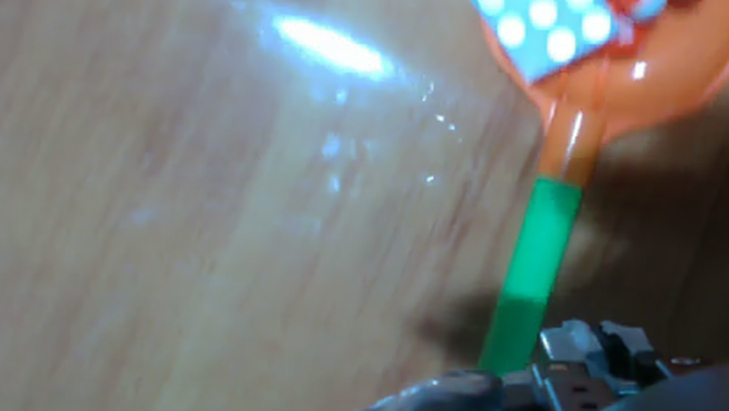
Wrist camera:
the surface at <584, 6> vs the surface at <637, 298> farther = The surface at <637, 298>.
distance camera to the surface at <713, 71> = 11.7 in.
the surface at <572, 85> camera depth = 11.9 in.
camera range to the surface at <706, 344> = 13.0 in.
the surface at <361, 248> z-depth = 13.3 in.
lens-to-surface at <669, 314> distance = 13.0 in.
Distance (the surface at <361, 248>, the surface at <706, 344>) = 6.0 in.
the surface at <669, 314>–the surface at <637, 298> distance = 0.6 in.
